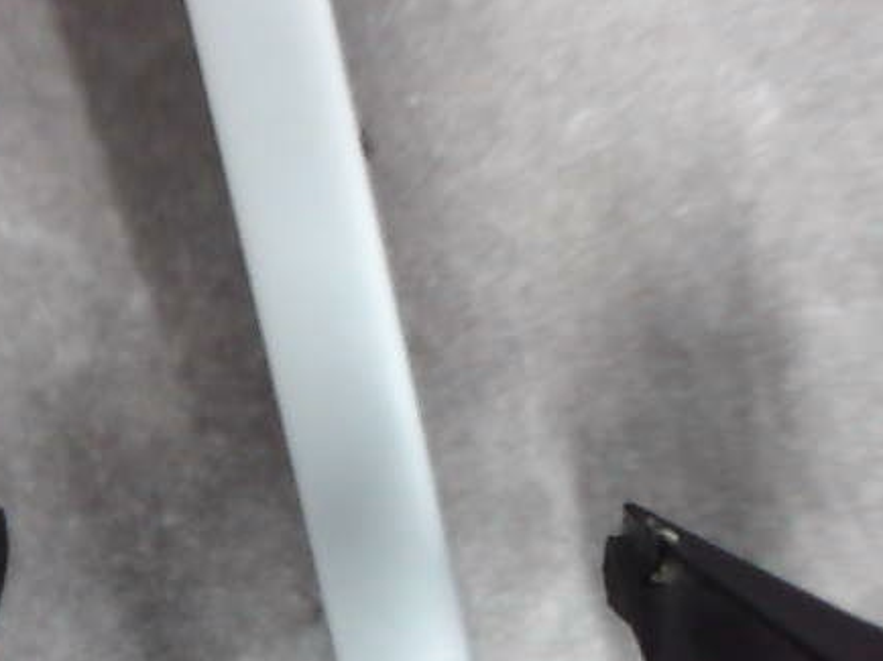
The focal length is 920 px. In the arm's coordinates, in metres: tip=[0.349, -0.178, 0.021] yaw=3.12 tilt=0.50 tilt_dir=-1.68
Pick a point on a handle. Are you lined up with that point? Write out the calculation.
Handle: at (328, 393)
Where the gripper would land: (311, 539)
Offset right in the image ≈ 0.003 m
Offset up in the image ≈ 0.020 m
Image right, in the arm's axes = (cos(yaw), sin(yaw)) = (cos(3.12), sin(3.12)) = (-1.000, 0.022)
Image up, in the arm's axes = (-sin(yaw), cos(yaw)) = (-0.022, -1.000)
Move = offset right × image right + offset up × image up = 0.003 × (-1.000, 0.022) + 0.020 × (-0.022, -1.000) = (-0.003, -0.020) m
Target = tip + move = (0.349, -0.178) + (-0.003, -0.020) = (0.346, -0.198) m
Length of the move = √((-0.003)² + (-0.020)²) = 0.02022 m
Lined up (within 0.02 m)? 0.02022 ≥ 0.02, so no
